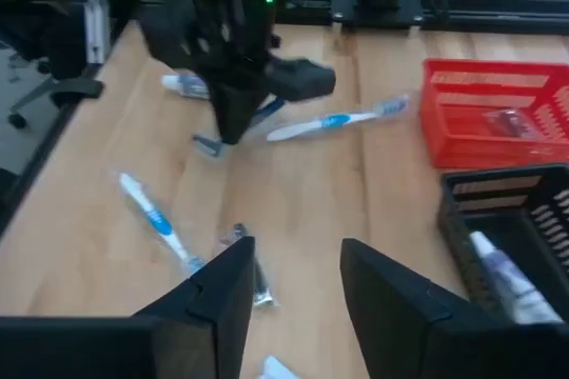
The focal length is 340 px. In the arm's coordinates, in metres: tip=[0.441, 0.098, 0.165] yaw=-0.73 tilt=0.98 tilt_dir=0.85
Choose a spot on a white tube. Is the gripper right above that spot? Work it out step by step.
White tube: at (503, 273)
Spot straight below the gripper: (292, 354)
Offset right in the picture ≈ 0.161 m
Offset up in the picture ≈ 0.051 m
Picture right, in the arm's axes = (cos(yaw), sin(yaw)) = (cos(-0.73), sin(-0.73)) = (0.745, -0.667)
Picture up, in the arm's axes = (-sin(yaw), cos(yaw)) = (0.667, 0.745)
Move = offset right × picture right + offset up × picture up = 0.161 × (0.745, -0.667) + 0.051 × (0.667, 0.745) = (0.154, -0.069) m
Target = tip + move = (0.441, 0.098) + (0.154, -0.069) = (0.595, 0.029) m
Length of the move = √(0.154² + (-0.069)²) = 0.169 m
Lined up (within 0.02 m)? 0.169 ≥ 0.02, so no
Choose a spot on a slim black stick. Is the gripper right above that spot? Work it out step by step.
Slim black stick: at (261, 282)
Spot straight below the gripper: (292, 354)
Offset right in the picture ≈ -0.023 m
Offset up in the picture ≈ 0.053 m
Picture right, in the arm's axes = (cos(yaw), sin(yaw)) = (cos(-0.73), sin(-0.73)) = (0.745, -0.667)
Picture up, in the arm's axes = (-sin(yaw), cos(yaw)) = (0.667, 0.745)
Move = offset right × picture right + offset up × picture up = -0.023 × (0.745, -0.667) + 0.053 × (0.667, 0.745) = (0.018, 0.055) m
Target = tip + move = (0.441, 0.098) + (0.018, 0.055) = (0.459, 0.153) m
Length of the move = √(0.018² + 0.055²) = 0.058 m
Lined up (within 0.02 m)? 0.058 ≥ 0.02, so no
